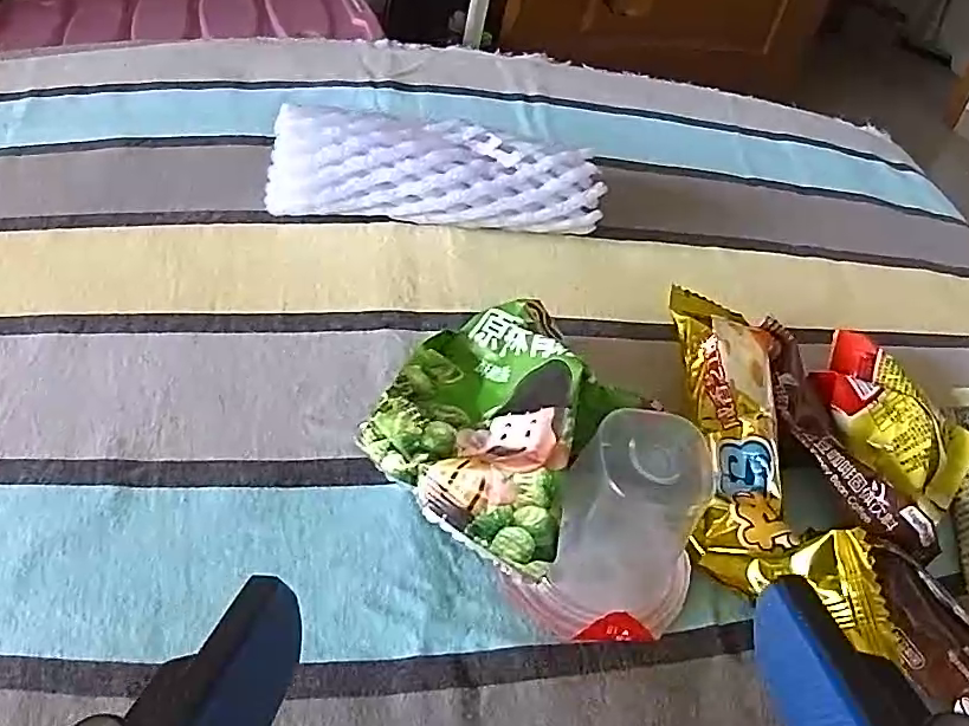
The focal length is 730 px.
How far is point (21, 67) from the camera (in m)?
0.266
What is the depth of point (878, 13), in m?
2.627
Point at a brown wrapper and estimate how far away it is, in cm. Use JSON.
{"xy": [879, 510], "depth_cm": 18.0}
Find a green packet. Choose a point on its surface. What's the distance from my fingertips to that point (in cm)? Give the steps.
Where the fingertips would meet: pixel (531, 578), depth ≈ 13.1 cm
Green packet: pixel (491, 408), depth ≈ 16.5 cm
Forward = object depth - fingertip depth = 16.5 - 13.1 = 3.4 cm
Right of the fingertips ≈ -0.9 cm
Down from the fingertips ≈ -3.0 cm
Distance = √(forward² + right² + down²) = √(3.4² + (-0.9)² + (-3.0)²) = 4.6 cm
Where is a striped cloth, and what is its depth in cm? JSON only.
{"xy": [31, 391], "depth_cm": 16.2}
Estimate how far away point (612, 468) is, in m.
0.139
